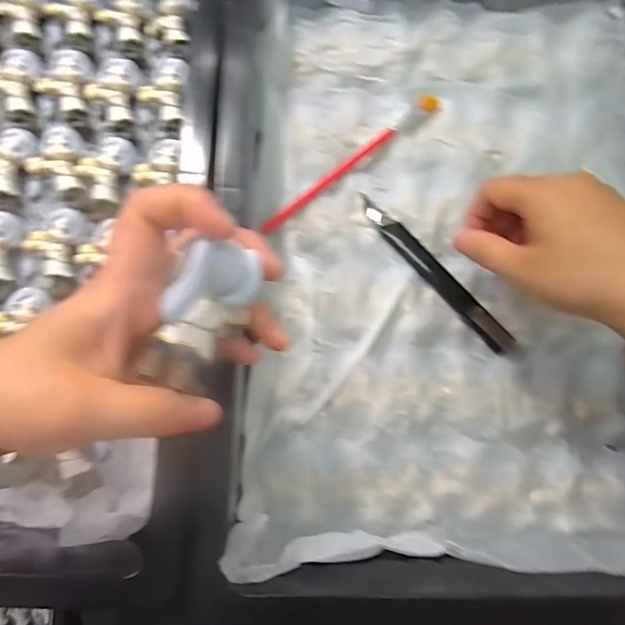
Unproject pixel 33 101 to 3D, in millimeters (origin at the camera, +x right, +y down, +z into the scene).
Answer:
(-212, -158, 343)

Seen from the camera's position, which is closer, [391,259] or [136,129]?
[391,259]

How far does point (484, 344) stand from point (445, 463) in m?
0.087

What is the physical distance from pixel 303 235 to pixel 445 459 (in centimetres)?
18.1

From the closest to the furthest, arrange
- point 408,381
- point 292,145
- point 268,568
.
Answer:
point 268,568, point 408,381, point 292,145

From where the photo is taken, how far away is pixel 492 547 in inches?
10.71

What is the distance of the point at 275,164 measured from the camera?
1.050ft

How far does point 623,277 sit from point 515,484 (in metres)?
0.147

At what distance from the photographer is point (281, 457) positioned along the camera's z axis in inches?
10.70

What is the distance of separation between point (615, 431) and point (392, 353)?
16.7cm

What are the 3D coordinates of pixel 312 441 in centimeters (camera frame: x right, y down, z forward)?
(0.0, 8.6, 28.0)

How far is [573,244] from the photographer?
0.741 feet

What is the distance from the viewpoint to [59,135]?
323 mm

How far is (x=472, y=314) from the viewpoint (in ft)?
1.015

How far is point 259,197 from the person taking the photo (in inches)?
12.27

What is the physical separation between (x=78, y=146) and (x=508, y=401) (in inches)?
14.04

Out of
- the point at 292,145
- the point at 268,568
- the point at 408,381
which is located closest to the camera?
the point at 268,568

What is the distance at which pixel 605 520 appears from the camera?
282 millimetres

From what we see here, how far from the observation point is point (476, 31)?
0.357 m

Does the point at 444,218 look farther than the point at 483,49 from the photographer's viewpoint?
No

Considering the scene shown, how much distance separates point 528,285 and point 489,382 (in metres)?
0.085

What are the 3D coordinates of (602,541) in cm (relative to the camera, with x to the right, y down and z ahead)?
(18.7, 14.9, 27.6)

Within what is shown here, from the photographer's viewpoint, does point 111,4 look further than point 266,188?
Yes
